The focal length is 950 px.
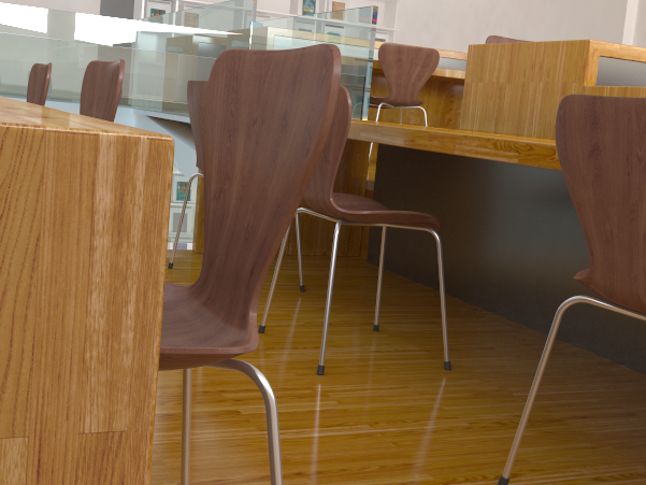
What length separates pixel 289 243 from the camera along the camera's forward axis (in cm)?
412

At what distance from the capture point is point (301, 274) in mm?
3317

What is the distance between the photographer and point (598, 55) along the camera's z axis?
3.21 meters

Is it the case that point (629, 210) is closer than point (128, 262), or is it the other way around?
point (128, 262)

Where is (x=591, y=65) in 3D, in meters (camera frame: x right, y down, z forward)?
(0.91, -0.60, 3.21)

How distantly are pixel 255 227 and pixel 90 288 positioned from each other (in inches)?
21.7

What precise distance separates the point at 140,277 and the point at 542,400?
1.90 metres

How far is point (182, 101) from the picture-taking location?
388 centimetres

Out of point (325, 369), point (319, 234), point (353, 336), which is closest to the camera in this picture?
point (325, 369)

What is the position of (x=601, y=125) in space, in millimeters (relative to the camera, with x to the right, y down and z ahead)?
(429, -181, 1456)

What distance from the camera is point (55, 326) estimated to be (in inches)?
18.5

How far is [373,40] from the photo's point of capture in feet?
14.0

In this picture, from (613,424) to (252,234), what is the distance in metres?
1.37

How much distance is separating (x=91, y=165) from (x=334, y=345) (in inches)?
85.1

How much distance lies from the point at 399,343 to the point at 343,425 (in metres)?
0.77

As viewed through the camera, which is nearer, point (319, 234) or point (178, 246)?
point (319, 234)

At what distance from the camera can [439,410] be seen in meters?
2.10

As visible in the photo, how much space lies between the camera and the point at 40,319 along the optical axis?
468 millimetres

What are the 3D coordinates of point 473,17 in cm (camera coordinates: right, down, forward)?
(184, -275, 1158)

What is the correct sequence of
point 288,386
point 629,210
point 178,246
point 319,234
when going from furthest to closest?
point 178,246, point 319,234, point 288,386, point 629,210

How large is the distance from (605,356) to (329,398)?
1012mm

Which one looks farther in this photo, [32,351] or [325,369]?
[325,369]

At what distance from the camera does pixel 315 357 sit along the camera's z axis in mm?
2455
